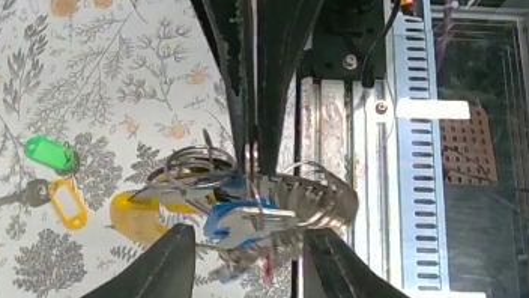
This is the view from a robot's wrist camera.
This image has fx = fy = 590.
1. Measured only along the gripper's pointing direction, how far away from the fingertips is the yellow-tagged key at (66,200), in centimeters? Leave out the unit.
22.7
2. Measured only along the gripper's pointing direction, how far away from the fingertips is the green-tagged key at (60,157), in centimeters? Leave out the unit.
26.3
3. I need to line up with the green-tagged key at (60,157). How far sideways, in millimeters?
left: 175
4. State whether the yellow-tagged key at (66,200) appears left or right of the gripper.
left
